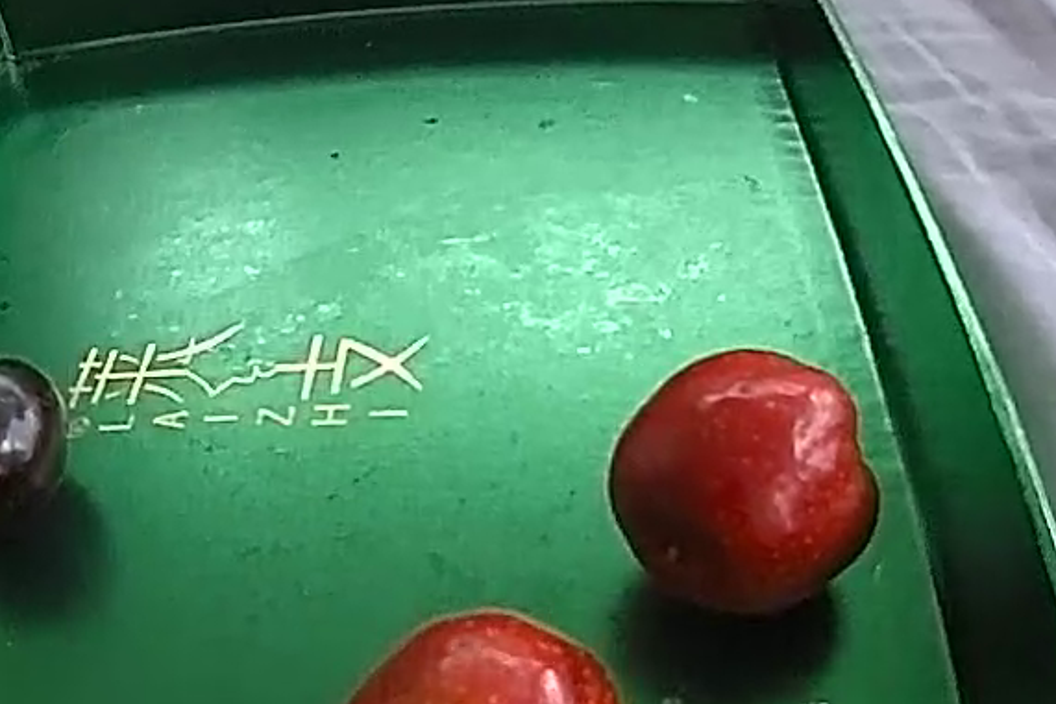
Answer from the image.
Q1. To reach the green tray seen at <350, 211>, which way would the red fruit seen at <742, 486> need to slide across the image, right or left?
A1. left

Q2. to bring the green tray seen at <350, 211> to the red fruit seen at <742, 486>, closer to camera or farther from camera?
A2. closer

Q3. Please say whether the red fruit seen at <742, 486> is too wide for gripper fingers that open to 7 cm. Write 1 for yes and 0 for no.
A3. 0

